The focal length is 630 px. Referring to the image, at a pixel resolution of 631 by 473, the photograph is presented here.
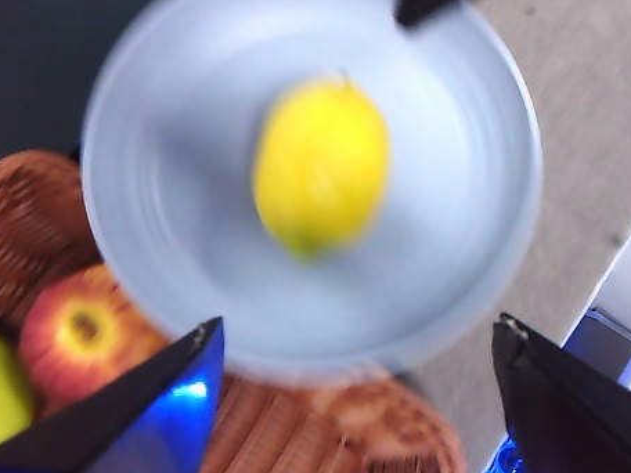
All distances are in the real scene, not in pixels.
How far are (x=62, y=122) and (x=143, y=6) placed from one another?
9.4 cm

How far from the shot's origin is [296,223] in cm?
24.9

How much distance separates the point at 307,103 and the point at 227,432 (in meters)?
0.200

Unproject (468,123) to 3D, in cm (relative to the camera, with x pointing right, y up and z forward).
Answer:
(6.9, 5.1, 27.8)

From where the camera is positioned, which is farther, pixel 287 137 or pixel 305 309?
pixel 305 309

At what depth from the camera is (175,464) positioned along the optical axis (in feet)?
0.343

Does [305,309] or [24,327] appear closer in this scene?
[305,309]

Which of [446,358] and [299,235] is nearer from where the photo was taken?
[299,235]

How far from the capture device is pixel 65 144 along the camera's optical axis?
410mm

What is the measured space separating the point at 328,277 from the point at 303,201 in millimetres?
48

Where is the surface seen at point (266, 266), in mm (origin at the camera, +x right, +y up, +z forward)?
(-22, -13, 282)

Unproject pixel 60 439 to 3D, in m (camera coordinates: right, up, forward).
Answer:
(-0.033, -0.027, 0.087)

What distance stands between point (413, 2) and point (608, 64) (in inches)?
7.64

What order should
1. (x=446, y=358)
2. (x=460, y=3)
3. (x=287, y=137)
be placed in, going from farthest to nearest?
(x=446, y=358)
(x=460, y=3)
(x=287, y=137)

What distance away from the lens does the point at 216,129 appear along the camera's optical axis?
0.285 metres

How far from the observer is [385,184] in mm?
272

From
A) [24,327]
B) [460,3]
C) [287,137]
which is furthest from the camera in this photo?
[24,327]

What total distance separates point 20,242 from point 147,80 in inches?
5.96

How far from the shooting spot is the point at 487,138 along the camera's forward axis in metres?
0.274

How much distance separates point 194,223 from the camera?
28.2cm

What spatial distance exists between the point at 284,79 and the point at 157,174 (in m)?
0.070

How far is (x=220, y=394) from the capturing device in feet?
1.190

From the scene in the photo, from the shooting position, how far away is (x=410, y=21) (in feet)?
0.897
